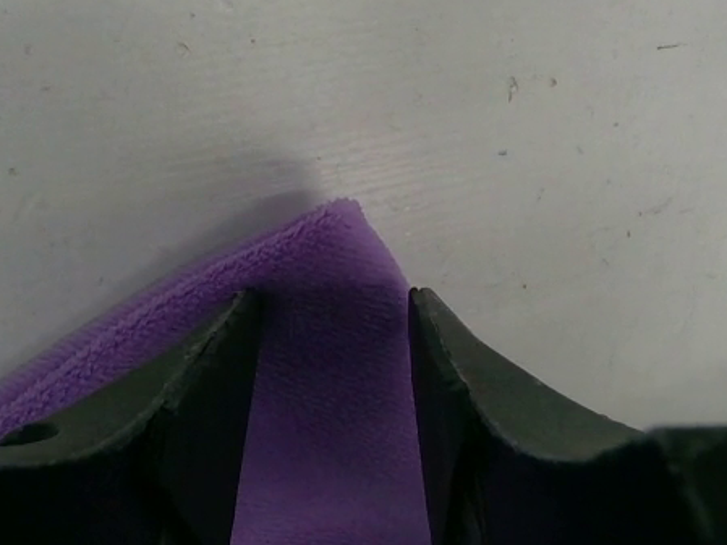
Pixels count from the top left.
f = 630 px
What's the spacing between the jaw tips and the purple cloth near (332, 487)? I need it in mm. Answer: 74 mm
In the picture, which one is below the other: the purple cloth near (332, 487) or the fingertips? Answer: the purple cloth near (332, 487)
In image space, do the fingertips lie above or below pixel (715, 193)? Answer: below
